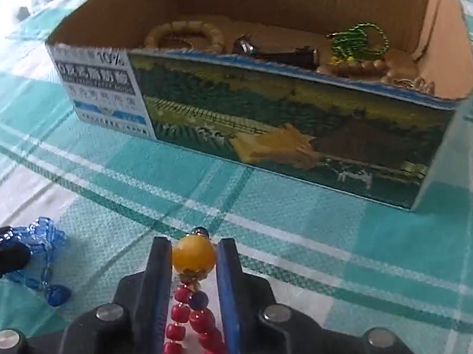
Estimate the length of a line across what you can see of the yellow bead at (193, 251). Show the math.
Actual size ≈ 1.5 cm
Edges: (193, 233), (193, 274)
Size in the image = 274 - 233 = 41 px
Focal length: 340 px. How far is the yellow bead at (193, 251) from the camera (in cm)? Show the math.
Distance from the camera = focal length * actual size / size in the image = 340 * 1.5 / 41 = 12.4 cm
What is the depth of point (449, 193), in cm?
17.8
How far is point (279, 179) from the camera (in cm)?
21.4
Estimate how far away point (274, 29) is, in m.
0.34
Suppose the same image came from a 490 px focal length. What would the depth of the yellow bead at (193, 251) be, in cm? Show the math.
Distance from the camera = focal length * actual size / size in the image = 490 * 1.5 / 41 = 17.9 cm
